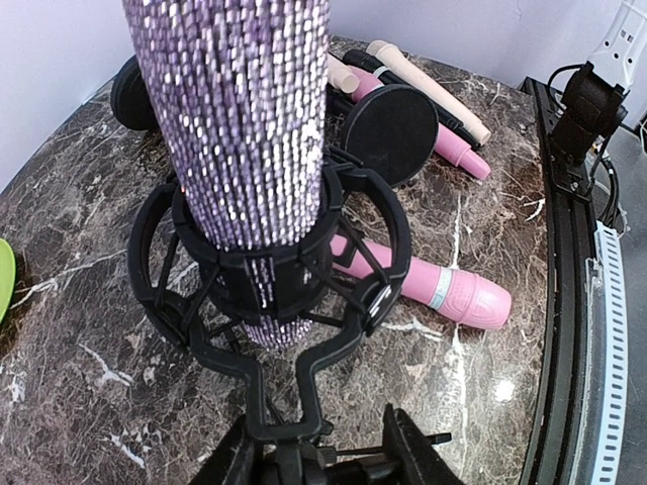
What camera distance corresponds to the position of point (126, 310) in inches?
11.25

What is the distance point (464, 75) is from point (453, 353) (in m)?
0.47

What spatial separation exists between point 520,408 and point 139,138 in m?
0.53

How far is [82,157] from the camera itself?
0.39 m

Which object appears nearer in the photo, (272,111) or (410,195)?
(272,111)

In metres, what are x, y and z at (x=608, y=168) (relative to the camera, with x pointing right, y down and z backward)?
(0.440, -0.114, -0.383)

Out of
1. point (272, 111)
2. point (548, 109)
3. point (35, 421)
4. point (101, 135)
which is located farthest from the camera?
point (548, 109)

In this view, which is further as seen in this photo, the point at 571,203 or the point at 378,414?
the point at 571,203

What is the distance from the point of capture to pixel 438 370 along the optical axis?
0.27 m

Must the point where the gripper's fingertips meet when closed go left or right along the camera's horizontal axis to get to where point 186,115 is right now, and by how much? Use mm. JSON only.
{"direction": "left", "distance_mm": 27}

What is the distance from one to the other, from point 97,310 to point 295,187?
0.979ft

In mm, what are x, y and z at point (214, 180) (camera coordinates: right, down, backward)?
(-22, -14, -72)

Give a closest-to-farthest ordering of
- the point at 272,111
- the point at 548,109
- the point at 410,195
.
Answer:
the point at 272,111 < the point at 410,195 < the point at 548,109

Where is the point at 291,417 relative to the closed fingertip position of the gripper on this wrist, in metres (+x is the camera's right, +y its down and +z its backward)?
(-0.021, 0.081, -0.154)

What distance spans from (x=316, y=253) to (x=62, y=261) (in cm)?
34.6

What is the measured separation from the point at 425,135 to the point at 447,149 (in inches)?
2.19

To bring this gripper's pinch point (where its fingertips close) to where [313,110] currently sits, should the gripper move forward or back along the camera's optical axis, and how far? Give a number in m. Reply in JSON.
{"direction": "back", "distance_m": 0.025}

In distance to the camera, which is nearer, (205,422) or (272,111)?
(272,111)

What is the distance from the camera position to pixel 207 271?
3.86 inches

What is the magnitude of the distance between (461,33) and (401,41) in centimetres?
12.1

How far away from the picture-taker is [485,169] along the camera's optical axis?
361 mm

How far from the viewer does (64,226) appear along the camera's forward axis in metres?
0.33

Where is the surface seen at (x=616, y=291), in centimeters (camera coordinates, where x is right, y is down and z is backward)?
(35.8, 5.6, -30.1)

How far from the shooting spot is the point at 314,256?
3.88 inches

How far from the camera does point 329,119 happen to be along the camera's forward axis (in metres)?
0.42

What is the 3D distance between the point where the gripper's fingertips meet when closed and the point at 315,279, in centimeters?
4.6

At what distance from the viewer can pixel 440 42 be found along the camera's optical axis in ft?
1.84
